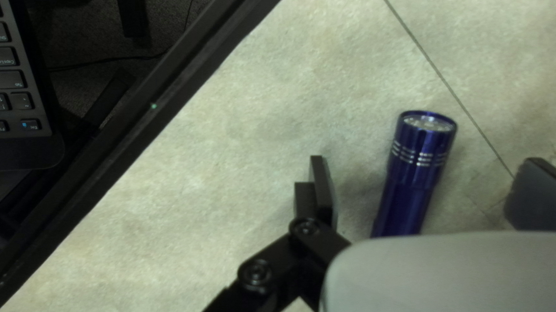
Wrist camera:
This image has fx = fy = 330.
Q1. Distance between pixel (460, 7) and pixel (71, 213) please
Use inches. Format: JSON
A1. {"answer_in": 8.2}

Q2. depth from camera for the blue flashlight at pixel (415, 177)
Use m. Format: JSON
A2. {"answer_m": 0.154}

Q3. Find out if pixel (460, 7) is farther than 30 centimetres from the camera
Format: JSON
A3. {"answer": false}

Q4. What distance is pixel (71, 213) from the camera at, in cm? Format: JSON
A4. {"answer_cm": 16.9}

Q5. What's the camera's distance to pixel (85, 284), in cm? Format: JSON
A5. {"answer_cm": 19.4}

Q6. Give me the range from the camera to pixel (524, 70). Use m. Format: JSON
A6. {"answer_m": 0.161}

